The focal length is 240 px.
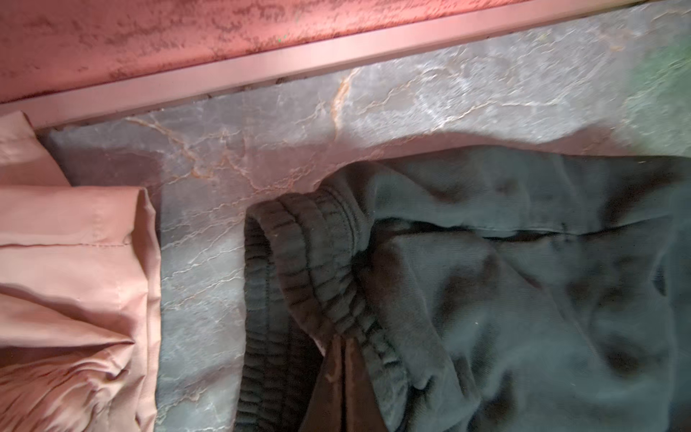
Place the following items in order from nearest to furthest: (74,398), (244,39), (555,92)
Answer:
(74,398), (244,39), (555,92)

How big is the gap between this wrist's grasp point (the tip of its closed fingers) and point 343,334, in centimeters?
3.5

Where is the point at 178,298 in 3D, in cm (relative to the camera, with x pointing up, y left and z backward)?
(-5.2, 10.9, -16.1)

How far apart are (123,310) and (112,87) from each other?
146mm

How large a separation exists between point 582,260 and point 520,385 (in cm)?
9.9

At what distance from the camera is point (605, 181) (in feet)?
0.635

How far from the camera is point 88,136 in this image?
16.2 cm

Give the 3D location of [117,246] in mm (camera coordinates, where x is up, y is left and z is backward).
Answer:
(-17, 127, -137)

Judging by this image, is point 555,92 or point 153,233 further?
point 555,92

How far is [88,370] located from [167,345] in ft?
0.123

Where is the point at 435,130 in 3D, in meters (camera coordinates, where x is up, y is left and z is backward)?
(0.061, -0.072, -0.189)

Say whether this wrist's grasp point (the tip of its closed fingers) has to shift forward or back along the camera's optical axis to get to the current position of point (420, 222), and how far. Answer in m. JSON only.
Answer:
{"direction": "forward", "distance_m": 0.072}

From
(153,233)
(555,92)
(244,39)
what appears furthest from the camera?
(555,92)

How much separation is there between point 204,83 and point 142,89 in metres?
0.044

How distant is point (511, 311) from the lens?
0.158 meters

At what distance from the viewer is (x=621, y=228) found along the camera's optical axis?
0.622 ft

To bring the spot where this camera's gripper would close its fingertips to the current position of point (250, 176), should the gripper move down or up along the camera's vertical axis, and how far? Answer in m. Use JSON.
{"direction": "up", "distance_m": 0.076}

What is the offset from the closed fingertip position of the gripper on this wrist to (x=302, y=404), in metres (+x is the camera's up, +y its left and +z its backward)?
(-0.052, 0.023, -0.047)

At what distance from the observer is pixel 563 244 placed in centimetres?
18.3

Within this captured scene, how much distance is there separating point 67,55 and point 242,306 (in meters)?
0.190

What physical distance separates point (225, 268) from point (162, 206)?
0.190 ft

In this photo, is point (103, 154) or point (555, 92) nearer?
point (103, 154)

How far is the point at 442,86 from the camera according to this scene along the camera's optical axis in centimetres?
19.3

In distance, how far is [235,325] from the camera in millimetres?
163

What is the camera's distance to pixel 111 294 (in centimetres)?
14.3

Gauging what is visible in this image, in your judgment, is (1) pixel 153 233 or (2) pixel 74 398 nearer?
(2) pixel 74 398

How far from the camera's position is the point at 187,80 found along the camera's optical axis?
0.180 meters
